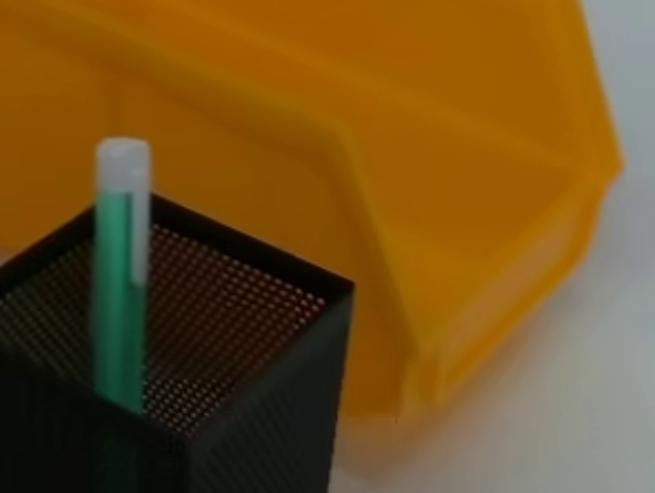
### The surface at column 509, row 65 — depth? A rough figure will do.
0.48 m

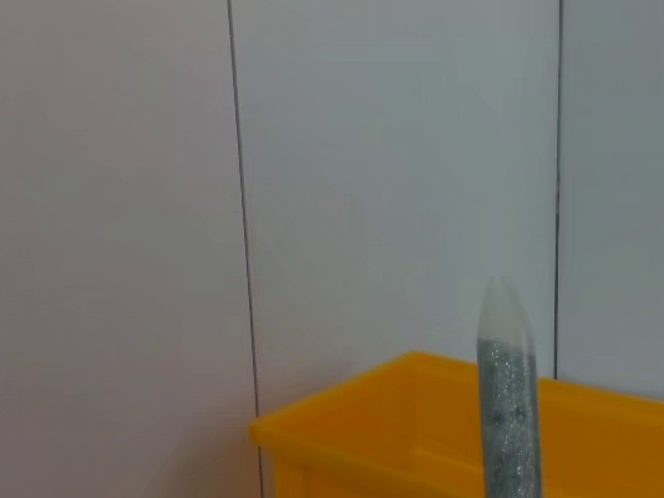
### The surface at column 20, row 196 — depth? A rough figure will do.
0.31 m

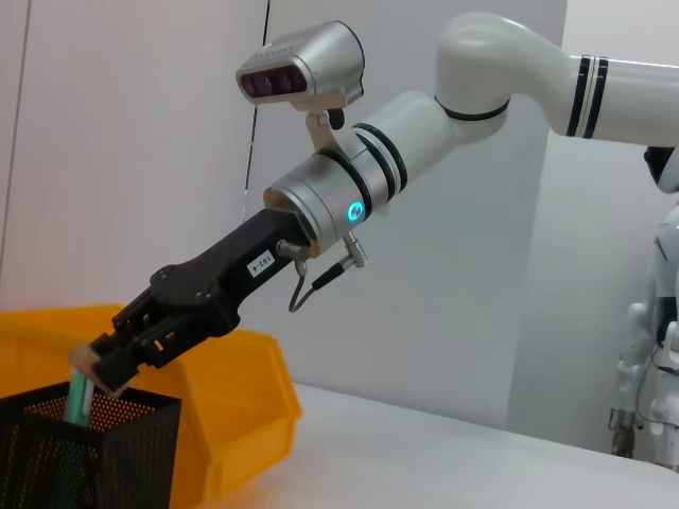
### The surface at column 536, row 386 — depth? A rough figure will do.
2.43 m

